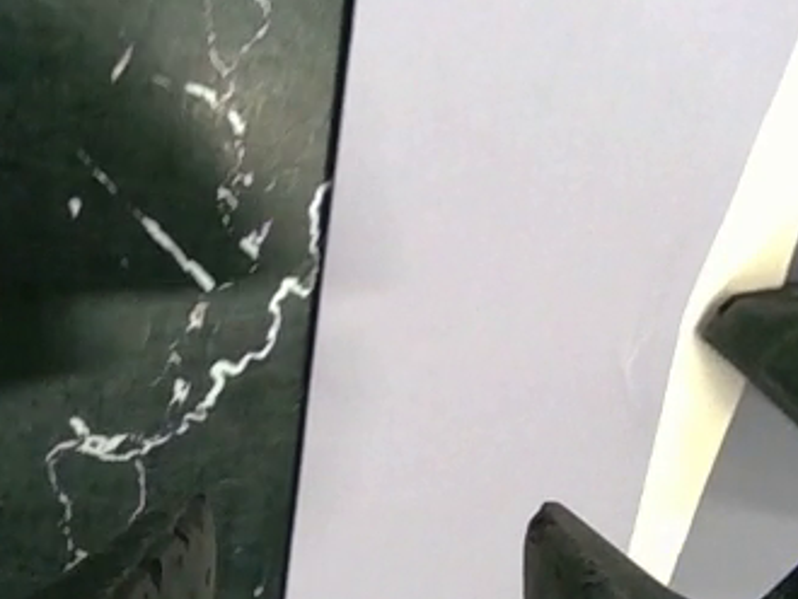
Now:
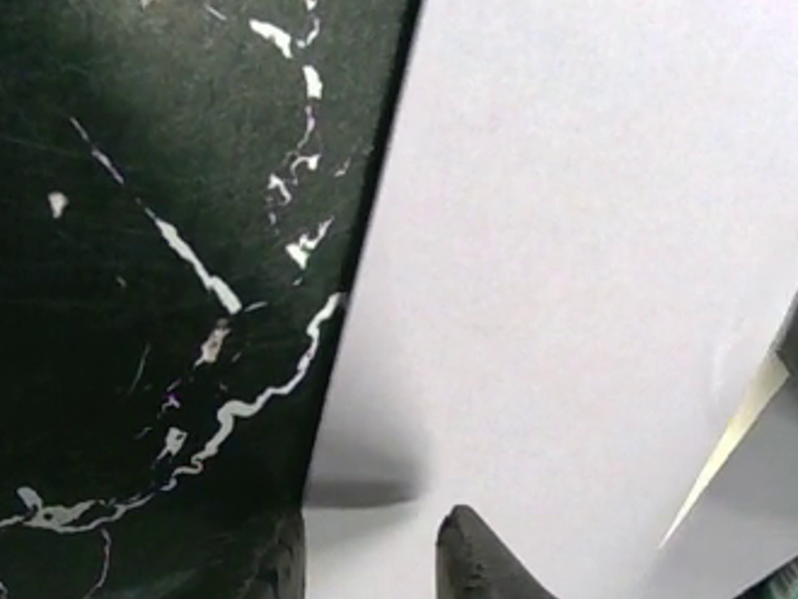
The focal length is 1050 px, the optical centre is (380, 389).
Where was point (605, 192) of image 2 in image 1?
[490, 200]
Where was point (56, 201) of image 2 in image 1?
[74, 205]
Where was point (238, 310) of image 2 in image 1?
[212, 288]
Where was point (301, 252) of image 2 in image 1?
[251, 245]
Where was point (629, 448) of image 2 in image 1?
[587, 430]
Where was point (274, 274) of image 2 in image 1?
[234, 261]
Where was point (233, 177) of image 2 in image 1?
[192, 190]
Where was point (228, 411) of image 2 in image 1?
[219, 369]
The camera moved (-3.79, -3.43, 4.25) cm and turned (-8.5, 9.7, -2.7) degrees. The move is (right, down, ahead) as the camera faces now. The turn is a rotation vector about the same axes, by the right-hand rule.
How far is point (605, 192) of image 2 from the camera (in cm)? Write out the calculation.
In image 1: (490, 200)
Lens distortion: small
With the camera's turn undone = (490, 200) rotated by (8.5, -9.7, 2.7) degrees = (325, 36)
Shift in x = 325 - 605 = -280 px
Pixels from centre = 325 - 380 = -55 px
Depth = (focal length * move right - pixels from centre * move ahead) / shift = (1050 * (-3.79) - (-55) * 4.25) / (-280) = (-3979.5 - (-233.75)) / (-280) = -3745.75 / (-280) = 13.4 cm
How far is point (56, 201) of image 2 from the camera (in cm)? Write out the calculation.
In image 1: (74, 205)
Lens distortion: small
With the camera's turn undone = (74, 205) rotated by (8.5, -9.7, 2.7) degrees = (-135, -1)
Shift in y = -1 - 201 = -202 px
Pixels from centre = -1 - 389 = -390 px
Depth = (focal length * move down - pixels from centre * move ahead) / shift = (1050 * (-3.43) - (-390) * 4.25) / (-202) = (-3601.5 - (-1657.5)) / (-202) = -1944 / (-202) = 9.6 cm
